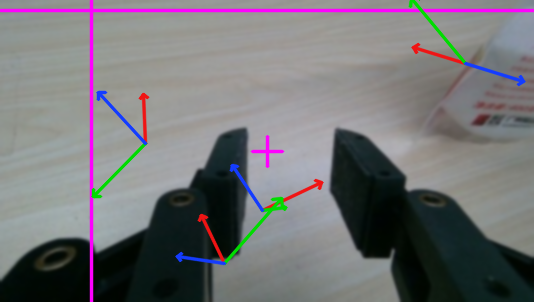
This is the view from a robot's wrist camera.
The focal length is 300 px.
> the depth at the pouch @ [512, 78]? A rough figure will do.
15 centimetres.
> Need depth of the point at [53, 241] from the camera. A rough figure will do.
6 centimetres.
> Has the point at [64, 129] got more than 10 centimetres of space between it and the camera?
Yes.
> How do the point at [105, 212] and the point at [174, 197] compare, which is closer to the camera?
The point at [174, 197].
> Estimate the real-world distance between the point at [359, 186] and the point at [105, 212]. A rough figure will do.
12 centimetres.
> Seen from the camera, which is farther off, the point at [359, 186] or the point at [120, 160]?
The point at [120, 160].
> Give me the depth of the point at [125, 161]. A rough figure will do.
17 centimetres.
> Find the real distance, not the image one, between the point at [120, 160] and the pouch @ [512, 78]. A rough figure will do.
21 centimetres.
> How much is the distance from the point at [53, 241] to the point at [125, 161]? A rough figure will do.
11 centimetres.
